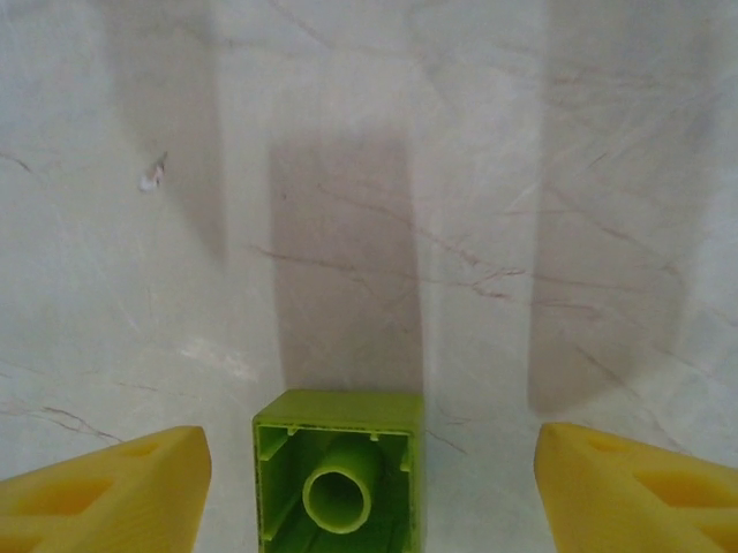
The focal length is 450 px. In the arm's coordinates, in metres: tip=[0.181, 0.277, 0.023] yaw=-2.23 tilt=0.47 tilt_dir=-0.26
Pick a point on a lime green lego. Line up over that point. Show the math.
Lime green lego: pixel (339, 455)
Where the gripper would land: (370, 448)
Offset right in the picture ≈ -0.006 m
Offset up in the picture ≈ 0.001 m
Picture right, in the arm's axes = (cos(yaw), sin(yaw)) = (cos(-2.23), sin(-2.23)) = (-0.612, -0.790)
Picture up, in the arm's axes = (-sin(yaw), cos(yaw)) = (0.790, -0.612)
Move = offset right × picture right + offset up × picture up = -0.006 × (-0.612, -0.790) + 0.001 × (0.790, -0.612) = (0.004, 0.004) m
Goal = tip + move = (0.181, 0.277) + (0.004, 0.004) = (0.185, 0.281) m
Distance to move = √(0.004² + 0.004²) = 0.006 m
Lined up before the move (within 0.02 m)? 0.006 < 0.02, so yes
